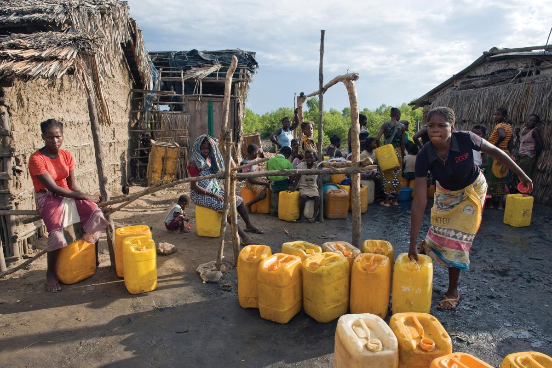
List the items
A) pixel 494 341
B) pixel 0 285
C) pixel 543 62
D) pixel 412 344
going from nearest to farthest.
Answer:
1. pixel 412 344
2. pixel 494 341
3. pixel 0 285
4. pixel 543 62

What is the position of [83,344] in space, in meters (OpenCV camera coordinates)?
(-1.54, 1.28, 2.82)

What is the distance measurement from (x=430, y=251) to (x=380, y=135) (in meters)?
4.25

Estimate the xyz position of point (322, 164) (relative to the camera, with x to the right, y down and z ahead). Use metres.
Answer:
(0.71, -0.30, 5.39)

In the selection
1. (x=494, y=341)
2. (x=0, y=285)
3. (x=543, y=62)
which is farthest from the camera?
(x=543, y=62)

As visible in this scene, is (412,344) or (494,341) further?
(494,341)

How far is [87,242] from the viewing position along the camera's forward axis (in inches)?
151

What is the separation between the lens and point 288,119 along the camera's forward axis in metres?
8.63

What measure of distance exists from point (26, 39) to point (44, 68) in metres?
0.58

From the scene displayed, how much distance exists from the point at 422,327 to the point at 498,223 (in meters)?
4.82

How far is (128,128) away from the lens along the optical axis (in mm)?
9492

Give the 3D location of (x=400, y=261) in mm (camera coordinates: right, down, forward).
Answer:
(1063, 663, 3004)

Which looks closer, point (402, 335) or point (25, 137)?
point (402, 335)

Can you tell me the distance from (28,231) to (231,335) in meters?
3.16

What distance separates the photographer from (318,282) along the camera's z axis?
2.95 m

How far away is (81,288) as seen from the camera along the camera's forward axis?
3734 mm

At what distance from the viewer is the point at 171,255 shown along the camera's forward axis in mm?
4688

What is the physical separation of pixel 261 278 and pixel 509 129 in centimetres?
590

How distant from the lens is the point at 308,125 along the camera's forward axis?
7.16 m

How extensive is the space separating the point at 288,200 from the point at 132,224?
8.92ft

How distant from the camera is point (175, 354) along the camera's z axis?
2.71 m

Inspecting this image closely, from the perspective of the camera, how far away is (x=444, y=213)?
317 cm
